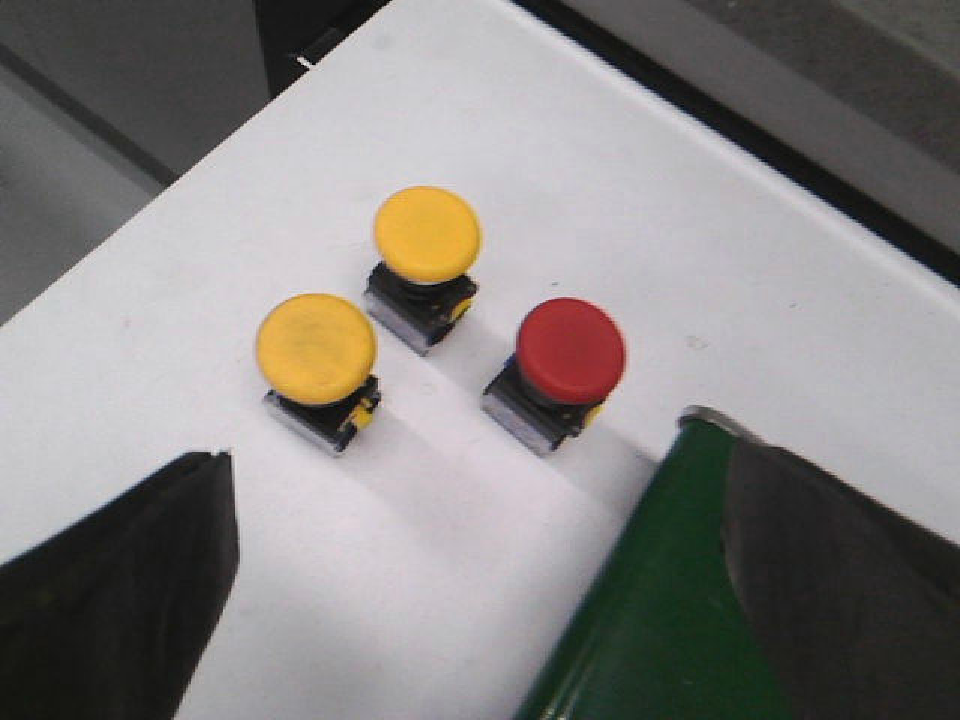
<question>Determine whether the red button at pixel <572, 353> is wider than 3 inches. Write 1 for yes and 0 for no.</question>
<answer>0</answer>
